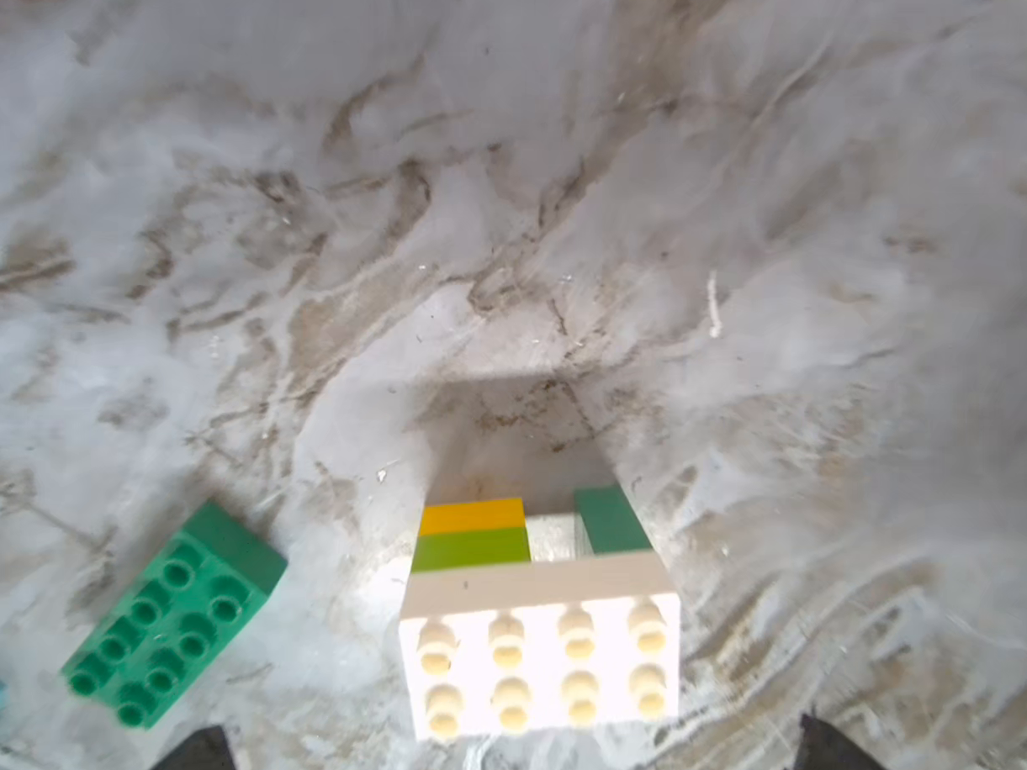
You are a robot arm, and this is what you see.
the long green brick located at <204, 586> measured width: 1.2 inches.
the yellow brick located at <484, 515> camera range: 6.5 inches.
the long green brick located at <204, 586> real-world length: 2.6 inches.
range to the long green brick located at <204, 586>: 6.5 inches.
